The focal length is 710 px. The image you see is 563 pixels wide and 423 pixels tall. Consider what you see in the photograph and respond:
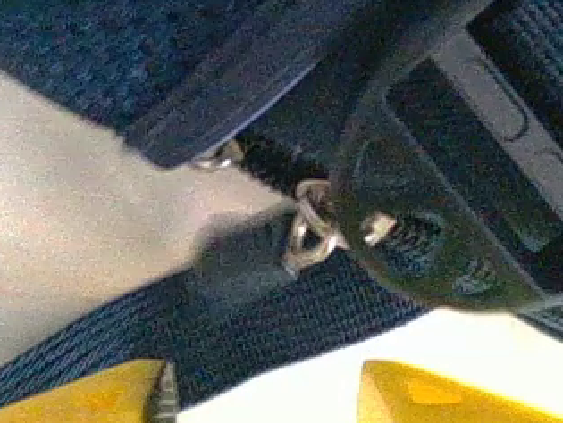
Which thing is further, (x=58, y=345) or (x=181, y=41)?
(x=58, y=345)

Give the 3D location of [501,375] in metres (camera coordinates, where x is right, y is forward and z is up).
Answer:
(0.048, 0.161, -0.036)

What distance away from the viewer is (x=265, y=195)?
0.136 meters

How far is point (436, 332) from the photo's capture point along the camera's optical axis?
15.4cm

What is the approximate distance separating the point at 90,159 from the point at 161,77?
2.6 cm

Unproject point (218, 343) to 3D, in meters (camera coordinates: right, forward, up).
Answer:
(-0.012, 0.137, -0.025)

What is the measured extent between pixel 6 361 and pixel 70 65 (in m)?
0.054

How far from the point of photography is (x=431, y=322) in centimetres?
15.3

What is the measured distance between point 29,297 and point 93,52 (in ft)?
0.150

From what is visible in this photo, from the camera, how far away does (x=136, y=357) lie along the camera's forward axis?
13.1cm

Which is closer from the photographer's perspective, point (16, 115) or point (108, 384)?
point (108, 384)

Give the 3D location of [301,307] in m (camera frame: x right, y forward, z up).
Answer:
(0.004, 0.140, -0.019)

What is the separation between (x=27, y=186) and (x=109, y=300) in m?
0.025

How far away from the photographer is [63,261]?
0.124 meters

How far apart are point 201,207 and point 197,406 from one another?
38 mm

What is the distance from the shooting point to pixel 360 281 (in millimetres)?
142

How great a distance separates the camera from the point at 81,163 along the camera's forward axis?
0.123m

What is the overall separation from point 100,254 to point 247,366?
1.43 inches

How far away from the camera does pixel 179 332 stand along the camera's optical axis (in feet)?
0.439

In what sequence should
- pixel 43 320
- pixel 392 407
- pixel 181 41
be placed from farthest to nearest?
pixel 43 320 > pixel 181 41 > pixel 392 407

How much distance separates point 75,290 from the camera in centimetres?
12.6

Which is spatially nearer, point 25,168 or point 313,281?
point 25,168

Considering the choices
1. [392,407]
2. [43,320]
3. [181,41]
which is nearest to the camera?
[392,407]
